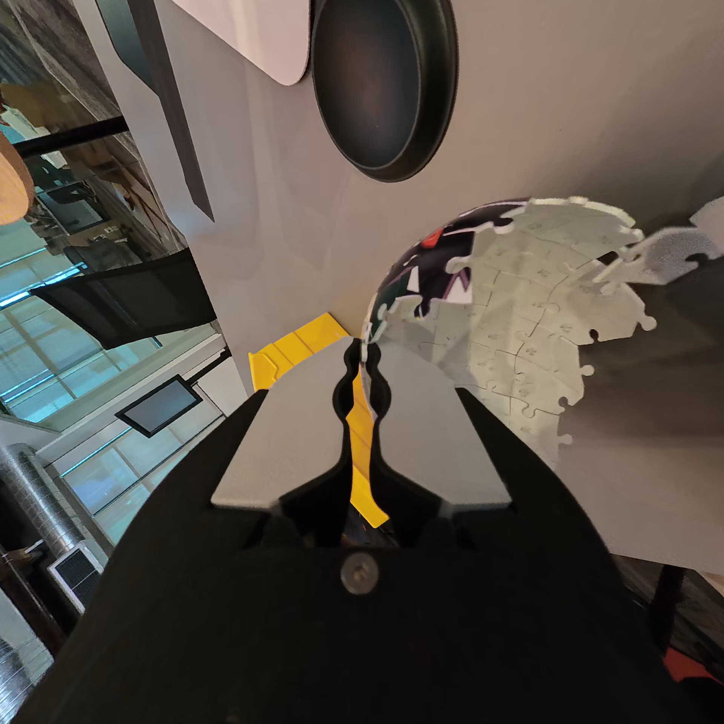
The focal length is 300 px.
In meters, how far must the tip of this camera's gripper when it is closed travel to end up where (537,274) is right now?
0.090

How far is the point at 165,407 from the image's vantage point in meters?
1.541

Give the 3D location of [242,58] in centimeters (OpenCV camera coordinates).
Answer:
(-8.3, -20.9, 20.9)

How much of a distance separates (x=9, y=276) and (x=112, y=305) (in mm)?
6035

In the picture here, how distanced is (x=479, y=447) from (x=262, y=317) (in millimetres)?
532

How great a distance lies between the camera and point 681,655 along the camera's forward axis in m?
1.538

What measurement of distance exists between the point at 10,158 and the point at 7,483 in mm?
5242

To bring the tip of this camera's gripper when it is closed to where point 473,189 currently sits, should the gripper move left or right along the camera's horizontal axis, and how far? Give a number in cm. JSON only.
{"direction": "right", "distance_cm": 5.7}

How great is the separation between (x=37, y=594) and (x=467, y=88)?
499.5 cm

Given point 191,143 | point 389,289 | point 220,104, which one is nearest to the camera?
point 389,289

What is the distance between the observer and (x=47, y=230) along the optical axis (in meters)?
4.343

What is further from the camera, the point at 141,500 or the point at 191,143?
the point at 141,500

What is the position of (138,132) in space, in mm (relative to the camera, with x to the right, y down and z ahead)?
(-305, -313, 415)

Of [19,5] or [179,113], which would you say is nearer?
[179,113]

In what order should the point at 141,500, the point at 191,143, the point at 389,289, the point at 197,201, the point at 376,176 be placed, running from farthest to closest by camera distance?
the point at 141,500 > the point at 197,201 > the point at 191,143 > the point at 376,176 > the point at 389,289

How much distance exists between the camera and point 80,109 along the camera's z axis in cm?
264.1

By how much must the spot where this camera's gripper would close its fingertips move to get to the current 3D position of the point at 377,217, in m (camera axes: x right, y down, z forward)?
(0.010, -0.092, 0.072)

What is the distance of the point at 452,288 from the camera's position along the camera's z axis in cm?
8.8

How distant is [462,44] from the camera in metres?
0.125

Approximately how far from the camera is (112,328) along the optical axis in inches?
43.30

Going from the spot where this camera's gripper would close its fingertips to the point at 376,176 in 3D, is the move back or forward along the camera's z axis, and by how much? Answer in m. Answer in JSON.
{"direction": "forward", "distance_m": 0.044}

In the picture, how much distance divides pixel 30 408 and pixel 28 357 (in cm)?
88.9

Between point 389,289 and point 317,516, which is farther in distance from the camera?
point 389,289

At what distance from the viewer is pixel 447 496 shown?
64 millimetres

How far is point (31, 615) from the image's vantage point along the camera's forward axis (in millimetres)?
2633

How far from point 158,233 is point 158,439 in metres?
2.923

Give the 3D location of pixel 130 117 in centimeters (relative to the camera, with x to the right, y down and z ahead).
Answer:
(-30.6, -32.4, 40.1)
